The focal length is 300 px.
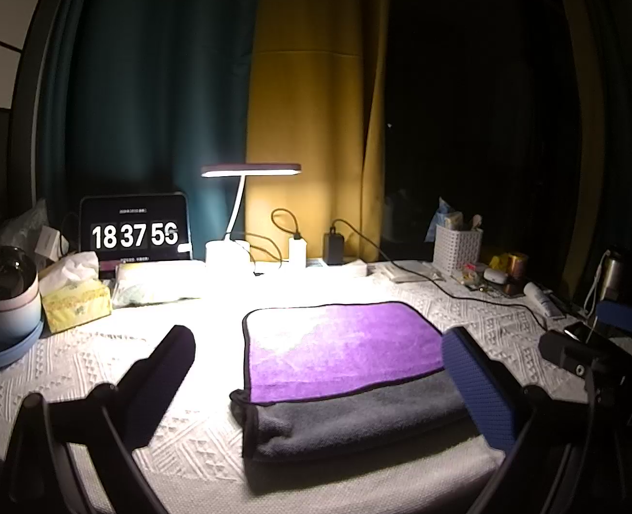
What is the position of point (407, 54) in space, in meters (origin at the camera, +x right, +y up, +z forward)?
(0.244, 0.534, 0.625)

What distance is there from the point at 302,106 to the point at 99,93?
1.577 ft

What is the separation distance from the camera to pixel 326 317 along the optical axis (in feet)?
1.58

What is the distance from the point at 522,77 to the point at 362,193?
0.92 m

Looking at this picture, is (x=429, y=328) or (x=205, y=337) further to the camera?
(x=429, y=328)

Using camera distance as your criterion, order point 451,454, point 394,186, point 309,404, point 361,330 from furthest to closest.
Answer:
point 394,186 → point 361,330 → point 309,404 → point 451,454

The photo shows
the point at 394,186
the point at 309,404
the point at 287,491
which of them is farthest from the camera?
the point at 394,186

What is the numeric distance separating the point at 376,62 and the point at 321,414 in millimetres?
644

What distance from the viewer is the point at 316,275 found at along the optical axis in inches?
25.38

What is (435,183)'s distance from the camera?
0.74 m

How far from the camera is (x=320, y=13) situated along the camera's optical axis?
1.578ft

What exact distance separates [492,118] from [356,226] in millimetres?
624

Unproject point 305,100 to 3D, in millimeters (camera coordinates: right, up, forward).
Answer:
(-22, 330, 564)

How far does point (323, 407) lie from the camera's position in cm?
28.4

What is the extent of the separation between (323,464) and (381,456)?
0.182 feet

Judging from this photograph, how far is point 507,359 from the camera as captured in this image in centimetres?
35.9

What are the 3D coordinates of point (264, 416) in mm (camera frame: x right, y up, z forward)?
(-47, -149, 245)

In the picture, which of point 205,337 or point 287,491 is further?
point 205,337

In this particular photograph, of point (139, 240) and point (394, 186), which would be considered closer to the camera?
point (139, 240)

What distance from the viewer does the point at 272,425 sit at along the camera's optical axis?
0.773 feet

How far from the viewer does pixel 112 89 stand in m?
0.47

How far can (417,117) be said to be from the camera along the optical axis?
2.242ft

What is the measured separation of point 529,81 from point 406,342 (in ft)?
3.90
